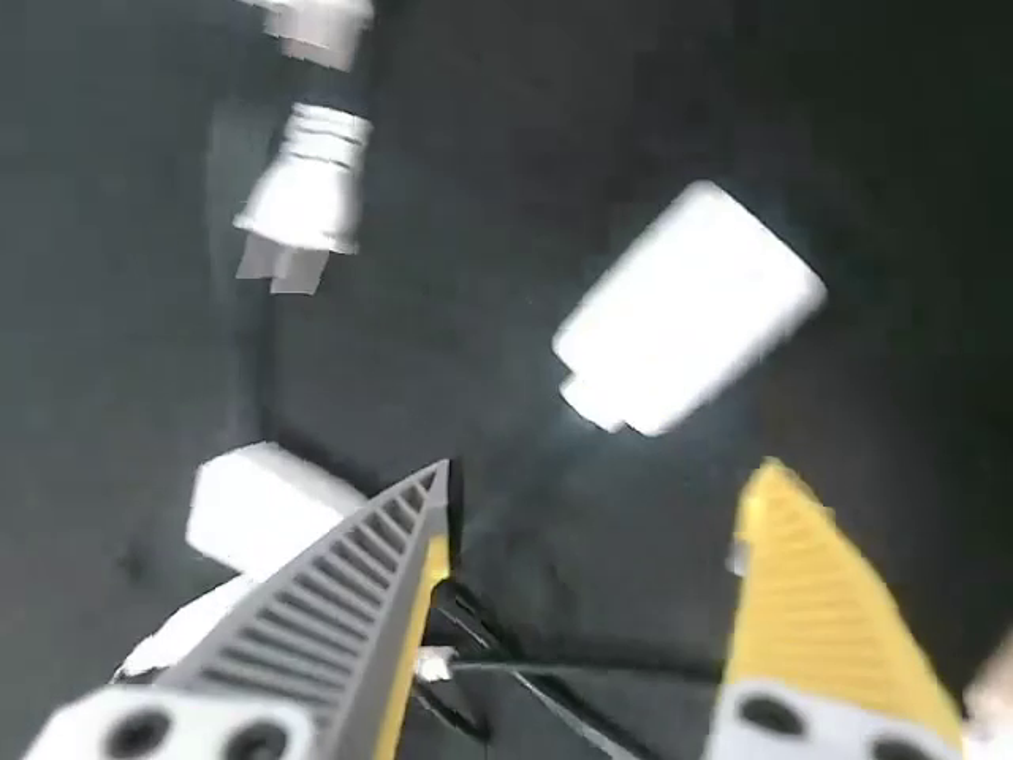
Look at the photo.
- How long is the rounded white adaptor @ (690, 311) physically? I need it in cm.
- around 6.2 cm
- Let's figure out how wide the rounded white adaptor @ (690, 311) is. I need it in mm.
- around 39 mm
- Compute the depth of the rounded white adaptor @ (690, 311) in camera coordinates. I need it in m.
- around 0.159 m
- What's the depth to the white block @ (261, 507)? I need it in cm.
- around 20.7 cm
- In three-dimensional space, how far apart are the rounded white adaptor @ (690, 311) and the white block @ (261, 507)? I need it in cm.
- around 13.1 cm
